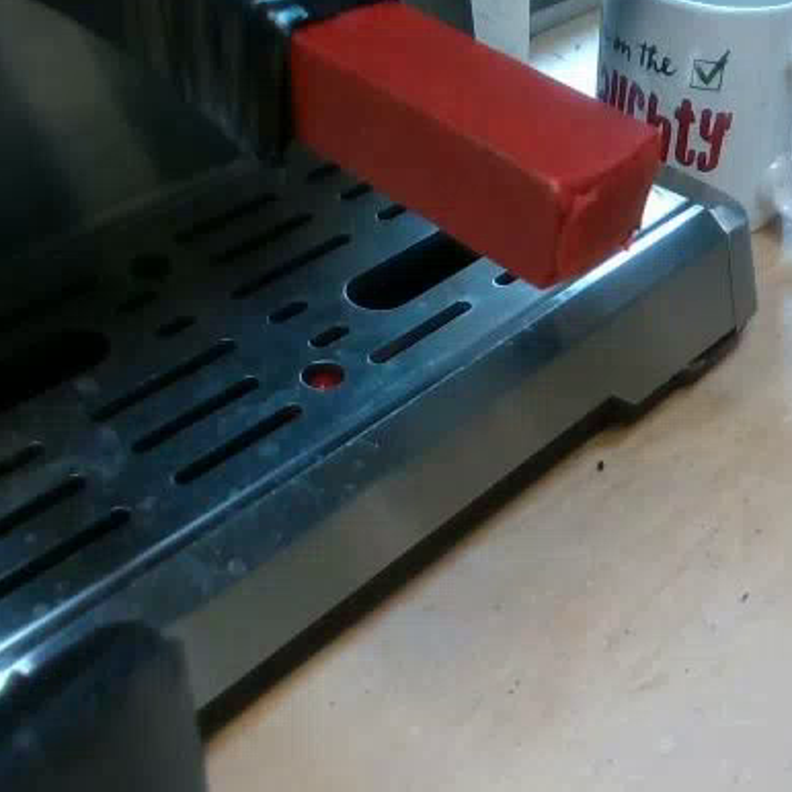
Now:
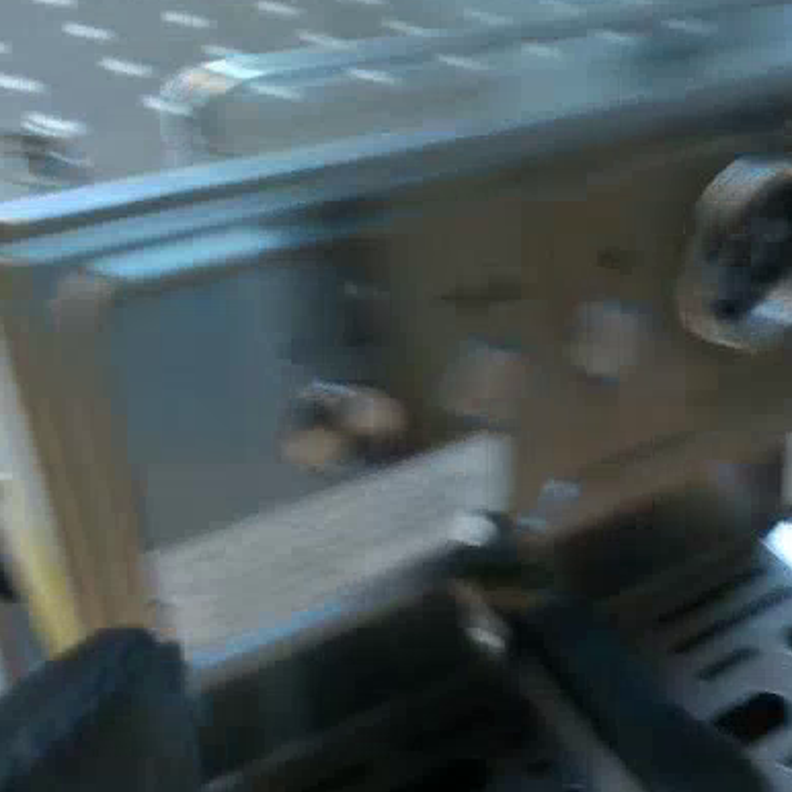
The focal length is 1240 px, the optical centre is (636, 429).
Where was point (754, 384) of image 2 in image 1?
out of view
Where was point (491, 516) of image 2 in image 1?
out of view
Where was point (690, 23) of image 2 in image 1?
out of view
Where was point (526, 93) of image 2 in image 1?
out of view
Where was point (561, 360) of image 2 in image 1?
out of view
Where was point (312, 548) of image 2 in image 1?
out of view
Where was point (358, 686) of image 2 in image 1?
out of view
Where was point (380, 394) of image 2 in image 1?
out of view
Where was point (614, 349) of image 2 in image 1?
out of view
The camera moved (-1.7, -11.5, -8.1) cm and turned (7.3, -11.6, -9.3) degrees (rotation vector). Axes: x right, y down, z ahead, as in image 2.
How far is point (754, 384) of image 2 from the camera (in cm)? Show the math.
Match in image 1: out of view, so can't triangulate
Depth by eye ≈ 29.0 cm
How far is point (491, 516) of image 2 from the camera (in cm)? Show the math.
Match in image 1: out of view, so can't triangulate
Depth by eye ≈ 25.3 cm
